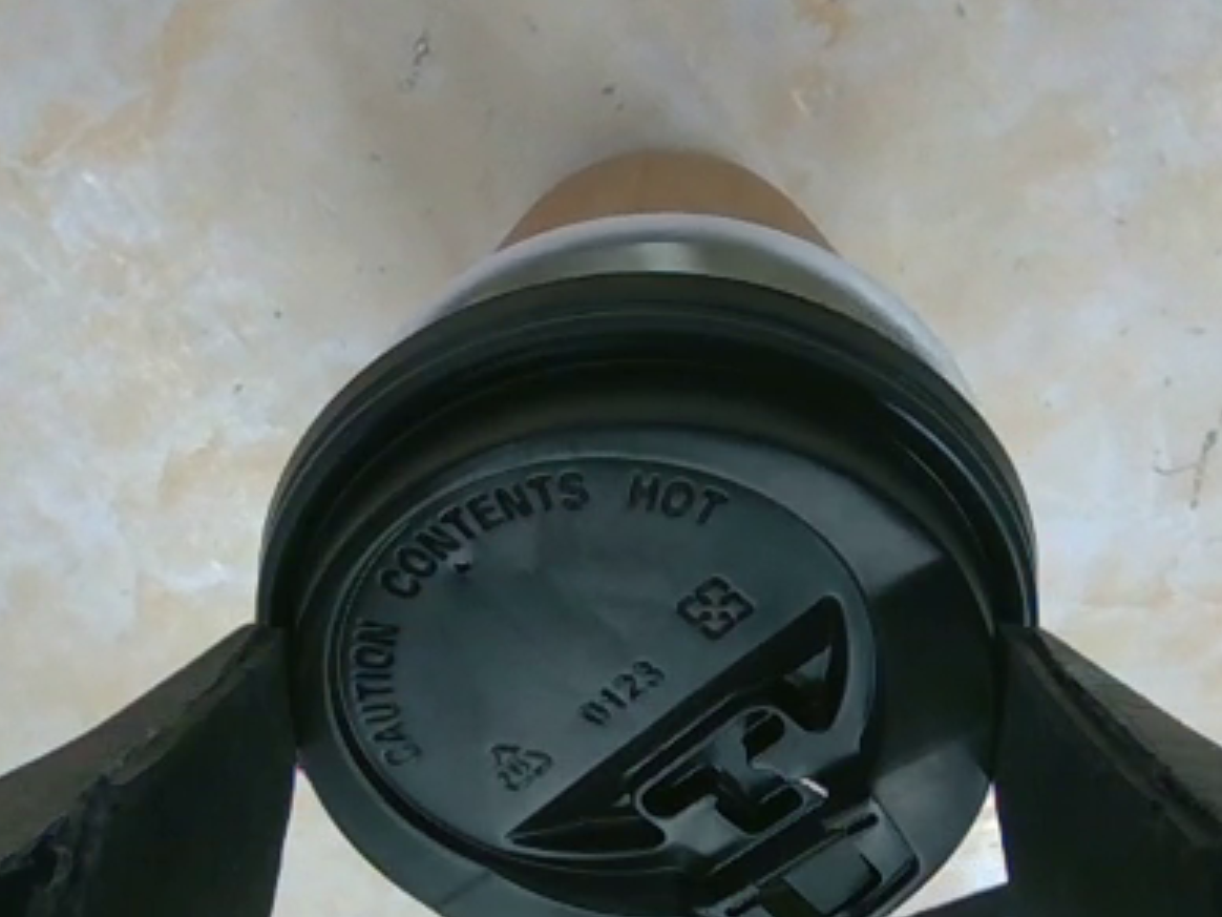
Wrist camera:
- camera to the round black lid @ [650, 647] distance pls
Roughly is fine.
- 14 centimeters.
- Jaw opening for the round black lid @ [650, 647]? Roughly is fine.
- 9 centimeters.
